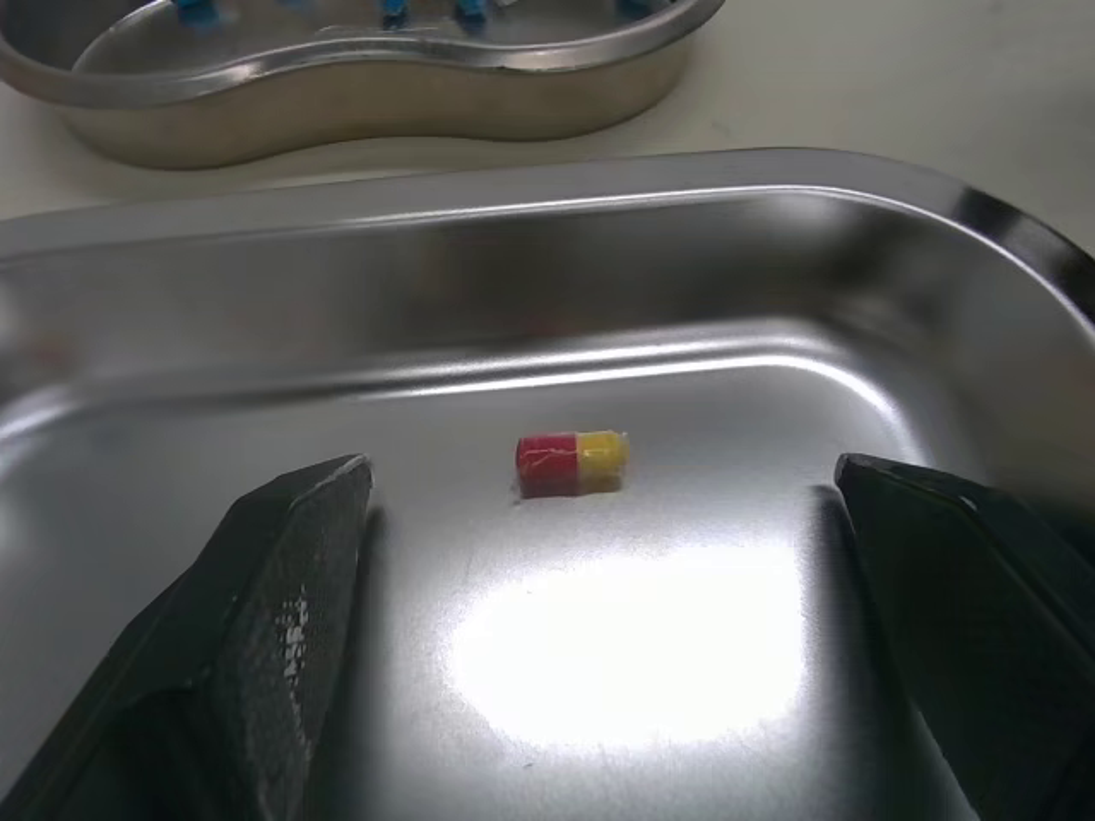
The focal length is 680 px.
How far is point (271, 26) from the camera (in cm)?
19.0
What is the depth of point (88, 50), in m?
0.169
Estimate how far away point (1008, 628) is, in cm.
6.4
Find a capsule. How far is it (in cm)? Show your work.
Location: (556, 462)
Opposite edges: (517, 466), (627, 461)
Size in pixels = sqrt((627 - 517)^2 + (466 - 461)^2) = 110 px
True size ≈ 1.7 cm
Depth = focal length * true size / size in pixels = 680 * 1.7 / 110 = 10.5 cm
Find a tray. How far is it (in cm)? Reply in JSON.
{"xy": [659, 649], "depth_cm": 9.5}
